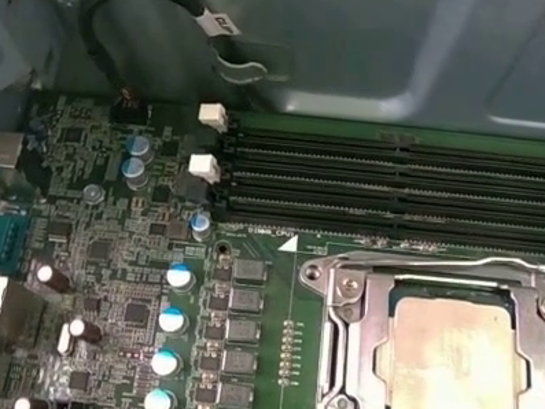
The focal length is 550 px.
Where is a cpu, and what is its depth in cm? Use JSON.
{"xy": [448, 369], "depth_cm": 17.3}
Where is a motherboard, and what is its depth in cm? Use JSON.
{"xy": [120, 317], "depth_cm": 18.4}
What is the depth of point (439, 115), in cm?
20.4
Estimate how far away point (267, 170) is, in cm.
19.9
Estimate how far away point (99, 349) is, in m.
0.18
